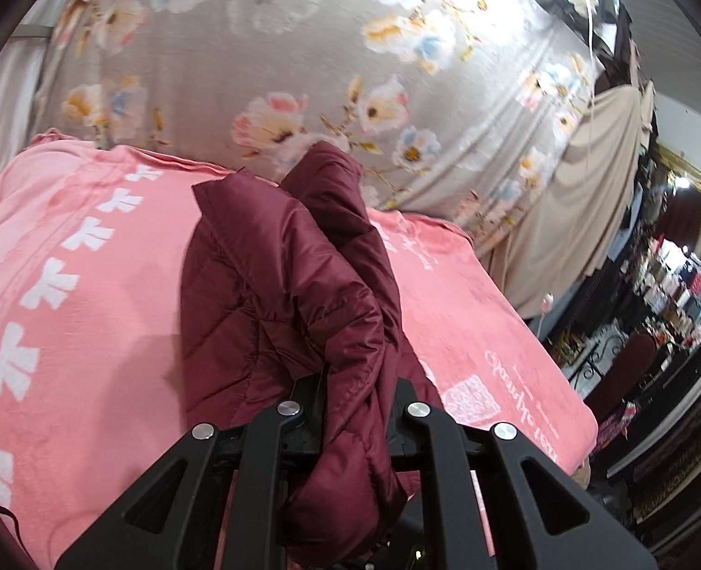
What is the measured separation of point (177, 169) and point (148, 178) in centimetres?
10.0

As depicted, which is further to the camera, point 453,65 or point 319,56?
point 453,65

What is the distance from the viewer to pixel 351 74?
0.57 metres

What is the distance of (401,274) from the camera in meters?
0.68

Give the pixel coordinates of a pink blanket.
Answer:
[102,304]

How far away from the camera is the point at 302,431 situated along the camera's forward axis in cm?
7.3

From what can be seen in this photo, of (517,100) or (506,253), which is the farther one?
(506,253)

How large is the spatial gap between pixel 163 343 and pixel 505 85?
1159mm

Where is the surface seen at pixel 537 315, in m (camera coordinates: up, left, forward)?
(-0.150, -0.890, 1.126)

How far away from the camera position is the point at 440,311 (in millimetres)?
609

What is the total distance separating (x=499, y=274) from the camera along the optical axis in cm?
107.6

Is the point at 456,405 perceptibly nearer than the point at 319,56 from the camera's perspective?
Yes

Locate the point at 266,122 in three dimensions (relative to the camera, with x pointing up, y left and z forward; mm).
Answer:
(411, 215, 612)

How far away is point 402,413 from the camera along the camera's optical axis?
0.08m

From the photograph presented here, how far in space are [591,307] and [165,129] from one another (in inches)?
125.60

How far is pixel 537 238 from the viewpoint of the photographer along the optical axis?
3.087ft

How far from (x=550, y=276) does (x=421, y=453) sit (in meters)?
1.29

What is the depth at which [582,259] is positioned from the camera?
3.074ft
